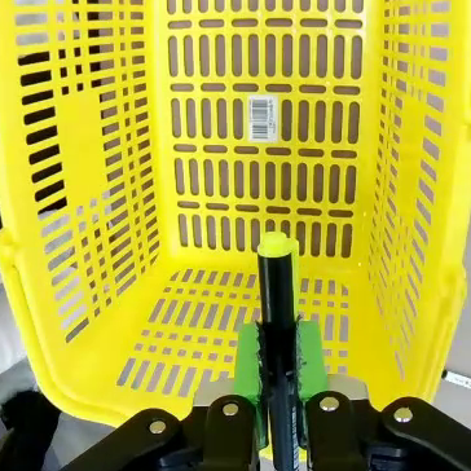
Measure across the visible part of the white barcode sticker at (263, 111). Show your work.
True size ≈ 3.9 cm
Endpoints: (263, 95), (263, 141)
Size in the image = 141 - 95 = 46 px
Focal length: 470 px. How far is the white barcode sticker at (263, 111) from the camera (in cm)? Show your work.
Distance from the camera = focal length × true size / size in the image = 470 × 3.9 / 46 = 39.8 cm
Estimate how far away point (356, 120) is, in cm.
37.3
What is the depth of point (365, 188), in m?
0.389
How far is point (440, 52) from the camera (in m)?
0.207
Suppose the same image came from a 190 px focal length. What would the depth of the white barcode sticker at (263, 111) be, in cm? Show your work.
Distance from the camera = focal length × true size / size in the image = 190 × 3.9 / 46 = 16.1 cm
